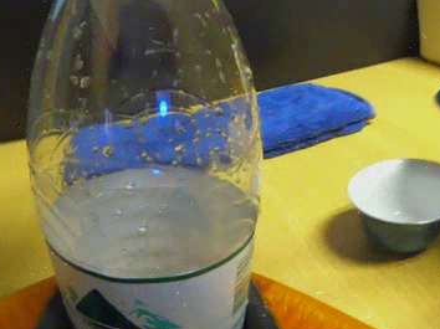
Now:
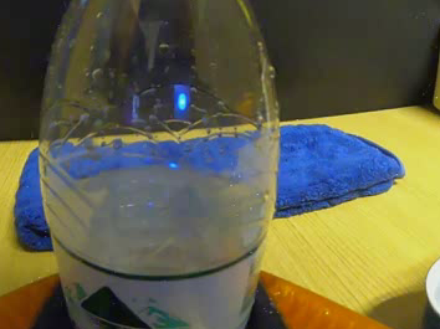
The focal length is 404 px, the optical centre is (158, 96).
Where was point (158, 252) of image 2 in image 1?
moved
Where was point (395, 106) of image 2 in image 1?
[386, 60]
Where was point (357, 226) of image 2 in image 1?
[340, 155]
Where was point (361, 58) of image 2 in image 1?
[338, 23]
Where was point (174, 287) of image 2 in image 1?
moved
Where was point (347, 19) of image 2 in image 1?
out of view
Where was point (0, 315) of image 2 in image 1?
on the gripper
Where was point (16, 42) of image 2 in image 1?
hidden
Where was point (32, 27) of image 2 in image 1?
hidden
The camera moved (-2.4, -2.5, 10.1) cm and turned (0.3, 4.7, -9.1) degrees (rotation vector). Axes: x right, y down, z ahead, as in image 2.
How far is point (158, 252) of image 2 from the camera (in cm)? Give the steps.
In image 1: it moved, so can't triangulate
Depth by eye ~ 8.3 cm
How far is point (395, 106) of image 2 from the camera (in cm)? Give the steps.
In image 1: (386, 60)
Lens distortion: too large to triangulate
Depth by eye ~ 54.9 cm
